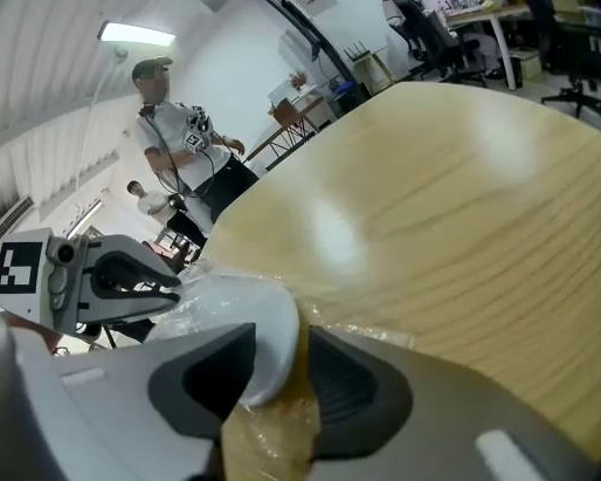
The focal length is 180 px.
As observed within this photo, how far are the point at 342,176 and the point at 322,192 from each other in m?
0.03

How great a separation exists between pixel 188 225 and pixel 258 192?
8.394ft

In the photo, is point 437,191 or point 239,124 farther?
point 239,124

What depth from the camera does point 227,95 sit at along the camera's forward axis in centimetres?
223.8

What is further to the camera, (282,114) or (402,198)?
(282,114)

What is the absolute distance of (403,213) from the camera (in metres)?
0.13

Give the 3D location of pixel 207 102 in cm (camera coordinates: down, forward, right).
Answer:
(-233.7, 226.5, -151.4)

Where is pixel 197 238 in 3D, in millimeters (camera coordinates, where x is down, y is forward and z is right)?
(-34, 2506, -1623)

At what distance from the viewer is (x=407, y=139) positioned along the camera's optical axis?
173mm

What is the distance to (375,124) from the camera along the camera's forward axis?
0.24 m

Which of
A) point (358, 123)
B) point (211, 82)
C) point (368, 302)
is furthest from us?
point (211, 82)

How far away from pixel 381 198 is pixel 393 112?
198mm

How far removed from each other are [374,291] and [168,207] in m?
2.86

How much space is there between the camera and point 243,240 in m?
0.28

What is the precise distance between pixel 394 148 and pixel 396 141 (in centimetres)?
1.6

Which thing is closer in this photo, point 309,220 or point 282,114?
point 309,220

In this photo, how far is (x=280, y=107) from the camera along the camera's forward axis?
44.31 inches

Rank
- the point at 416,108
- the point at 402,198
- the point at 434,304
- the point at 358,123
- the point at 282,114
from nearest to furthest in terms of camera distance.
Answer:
the point at 434,304
the point at 402,198
the point at 416,108
the point at 358,123
the point at 282,114

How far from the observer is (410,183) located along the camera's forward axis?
0.454ft

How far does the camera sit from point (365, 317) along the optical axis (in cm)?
10.2

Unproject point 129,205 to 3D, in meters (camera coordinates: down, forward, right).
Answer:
(-0.928, 3.395, -4.492)

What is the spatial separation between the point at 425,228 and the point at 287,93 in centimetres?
230.9

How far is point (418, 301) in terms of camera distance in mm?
88
